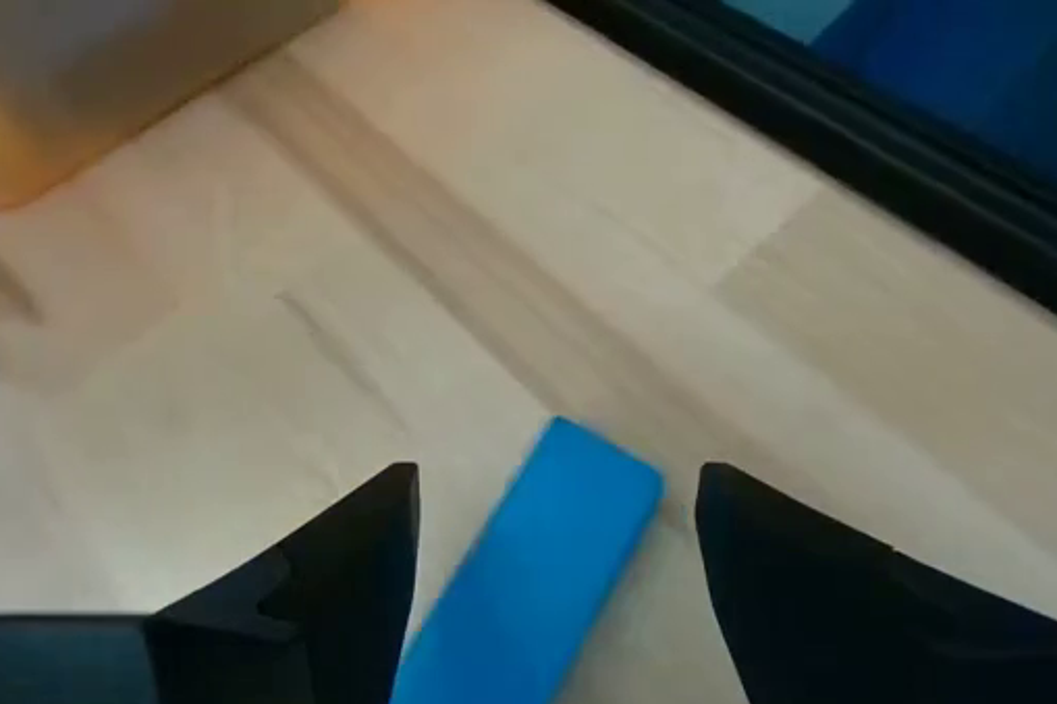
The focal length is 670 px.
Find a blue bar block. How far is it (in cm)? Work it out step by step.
Position in the image: (497, 644)
Endpoints: (456, 572), (583, 640)
Span in the image = √((583 - 456)² + (640 - 572)²) = 144 px
Real span ≈ 2.4 cm
Depth = focal length · real span / span in the image = 670 · 2.4 / 144 = 11.2 cm
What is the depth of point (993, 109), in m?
0.165
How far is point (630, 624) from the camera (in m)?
0.126
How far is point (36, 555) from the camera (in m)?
0.145
